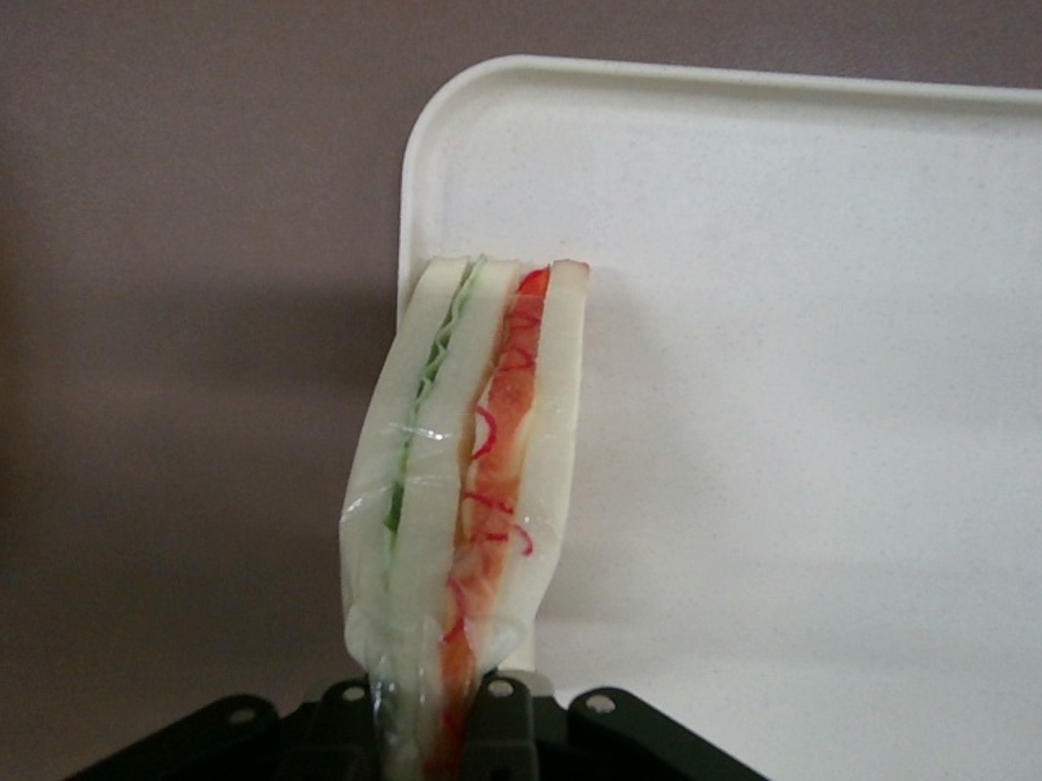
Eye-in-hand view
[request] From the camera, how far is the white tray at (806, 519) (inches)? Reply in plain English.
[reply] 8 inches.
